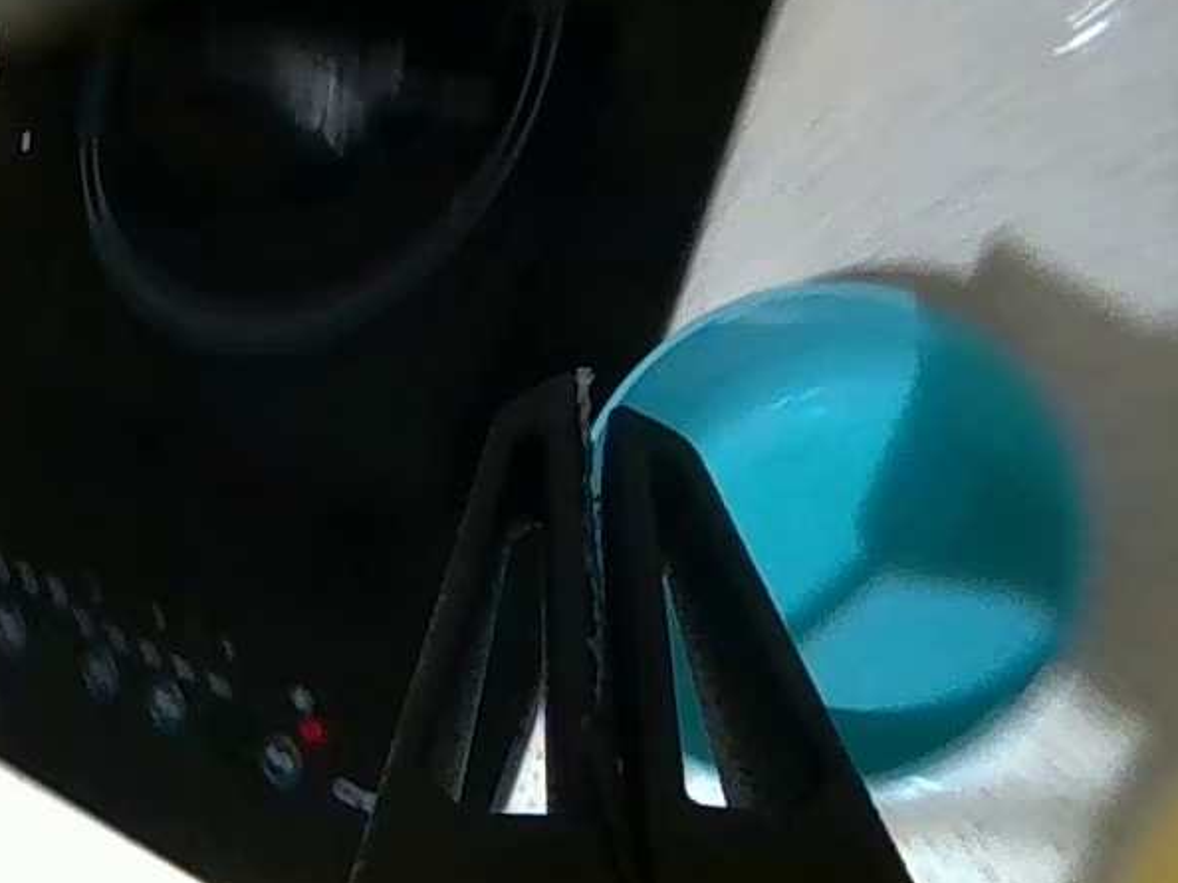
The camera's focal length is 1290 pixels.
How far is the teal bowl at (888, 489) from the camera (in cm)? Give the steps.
Actual size ≈ 10.5 cm
Opposite edges: (759, 295), (1024, 692)
Size in pixels = √((1024 − 759)² + (692 − 295)²) = 477 px
Distance = focal length × actual size / size in pixels = 1290 × 10.5 / 477 = 28.4 cm
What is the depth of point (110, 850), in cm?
40.2
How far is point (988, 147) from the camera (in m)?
0.326
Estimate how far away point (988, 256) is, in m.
0.320
